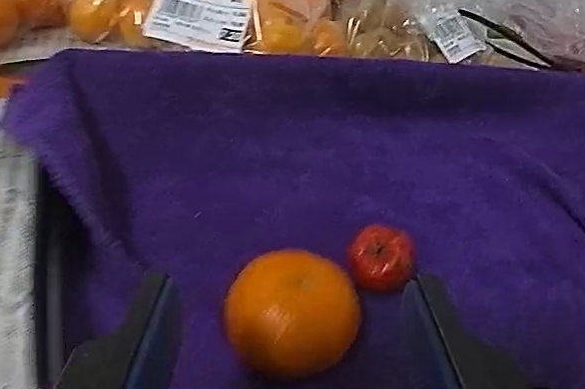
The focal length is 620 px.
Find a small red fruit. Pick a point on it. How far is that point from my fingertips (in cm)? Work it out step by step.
Where the fingertips would meet: at (290, 293), depth ≈ 13.1 cm
Small red fruit: at (381, 252), depth ≈ 21.0 cm
Forward = object depth − fingertip depth = 21.0 − 13.1 = 7.9 cm
Right of the fingertips ≈ 3.1 cm
Down from the fingertips ≈ 0.7 cm
Total distance = √(forward² + right² + down²) = √(7.9² + 3.1² + 0.7²) = 8.5 cm
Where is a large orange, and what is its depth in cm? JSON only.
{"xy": [292, 315], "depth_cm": 16.9}
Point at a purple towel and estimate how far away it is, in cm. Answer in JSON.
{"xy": [526, 186], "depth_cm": 29.4}
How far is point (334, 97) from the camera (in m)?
0.302
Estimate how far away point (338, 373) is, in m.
0.183
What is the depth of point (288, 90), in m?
0.292
